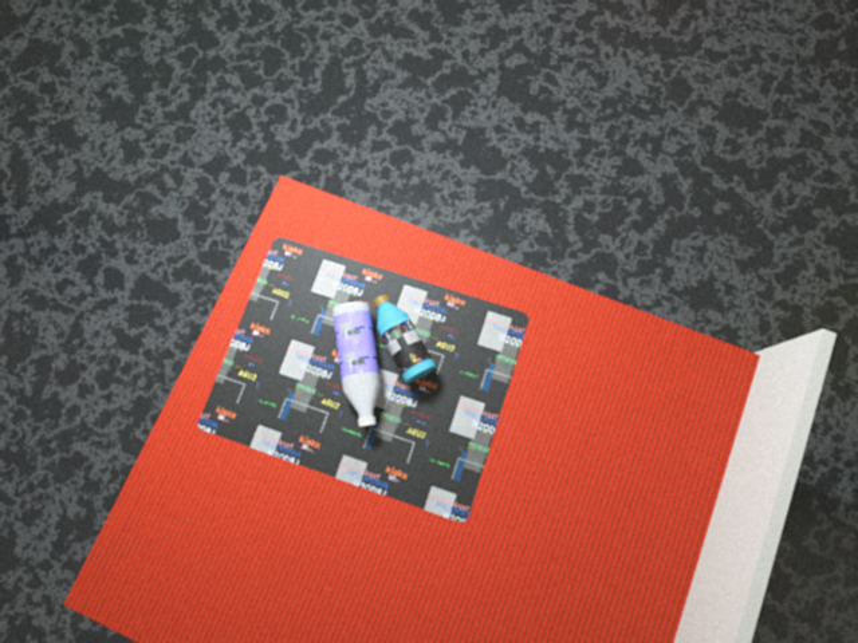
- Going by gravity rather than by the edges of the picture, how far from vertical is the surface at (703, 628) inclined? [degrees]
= 0
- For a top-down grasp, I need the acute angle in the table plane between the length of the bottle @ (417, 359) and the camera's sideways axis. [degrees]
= 62
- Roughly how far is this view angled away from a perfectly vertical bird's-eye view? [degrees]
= 13
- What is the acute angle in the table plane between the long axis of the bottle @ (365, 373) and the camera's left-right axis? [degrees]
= 80
